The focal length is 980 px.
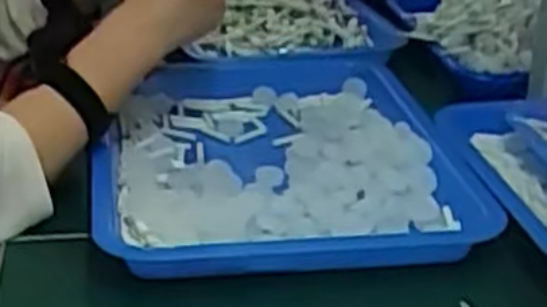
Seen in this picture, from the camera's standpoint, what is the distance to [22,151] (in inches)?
25.19

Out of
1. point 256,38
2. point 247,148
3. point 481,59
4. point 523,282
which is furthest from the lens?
point 256,38

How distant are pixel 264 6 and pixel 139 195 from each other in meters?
0.42

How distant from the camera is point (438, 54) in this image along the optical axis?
0.89 m

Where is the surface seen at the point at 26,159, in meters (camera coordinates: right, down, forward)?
(-0.164, 0.004, 0.641)

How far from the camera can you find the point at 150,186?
0.70 m

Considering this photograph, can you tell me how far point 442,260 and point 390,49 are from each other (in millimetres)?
370

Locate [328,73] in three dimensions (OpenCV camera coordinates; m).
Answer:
(0.048, -0.071, 0.876)

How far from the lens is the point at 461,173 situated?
2.350 feet

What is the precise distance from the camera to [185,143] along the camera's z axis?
77.3 centimetres

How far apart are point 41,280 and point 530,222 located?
0.32m

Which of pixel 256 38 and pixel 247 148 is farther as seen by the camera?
pixel 256 38

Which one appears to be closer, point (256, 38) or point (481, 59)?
point (481, 59)

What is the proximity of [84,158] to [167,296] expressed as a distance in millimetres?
142

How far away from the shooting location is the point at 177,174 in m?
0.72

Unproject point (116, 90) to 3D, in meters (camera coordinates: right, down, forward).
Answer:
(-0.135, -0.054, 0.837)

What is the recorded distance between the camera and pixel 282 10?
1048 millimetres

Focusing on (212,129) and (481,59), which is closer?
(212,129)

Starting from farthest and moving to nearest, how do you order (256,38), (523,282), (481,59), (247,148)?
(256,38)
(481,59)
(247,148)
(523,282)

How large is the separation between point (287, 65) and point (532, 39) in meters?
0.22

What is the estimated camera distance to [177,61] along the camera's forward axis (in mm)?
853

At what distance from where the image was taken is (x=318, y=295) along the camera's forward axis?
0.62 m

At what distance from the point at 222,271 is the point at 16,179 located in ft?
0.50
